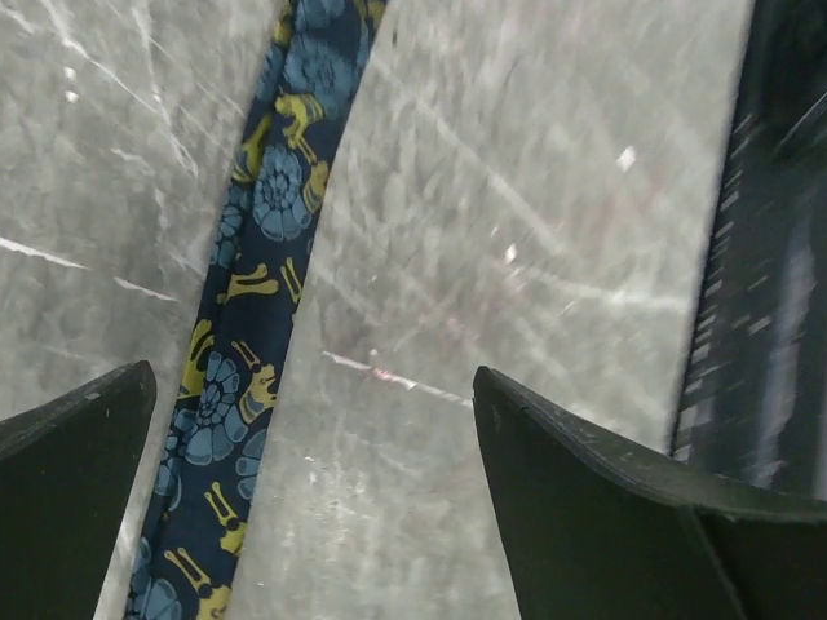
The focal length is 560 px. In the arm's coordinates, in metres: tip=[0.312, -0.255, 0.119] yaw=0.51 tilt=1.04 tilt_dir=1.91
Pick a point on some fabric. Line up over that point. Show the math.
Fabric: pixel (326, 29)
Where the gripper would land: (258, 381)
Gap right in the image ≈ 0.026 m
Gap up in the image ≈ 0.168 m
Image right, in the arm's axes = (cos(yaw), sin(yaw)) = (cos(0.51), sin(0.51)) = (0.873, 0.488)
Image up, in the arm's axes = (-sin(yaw), cos(yaw)) = (-0.488, 0.873)
Move = gap right × image right + gap up × image up = 0.026 × (0.873, 0.488) + 0.168 × (-0.488, 0.873) = (-0.059, 0.159) m
Goal = tip + move = (0.312, -0.255) + (-0.059, 0.159) = (0.253, -0.096) m
Length of the move = √((-0.059)² + 0.159²) = 0.170 m
Lined up before the move (within 0.02 m)? 0.170 ≥ 0.02, so no
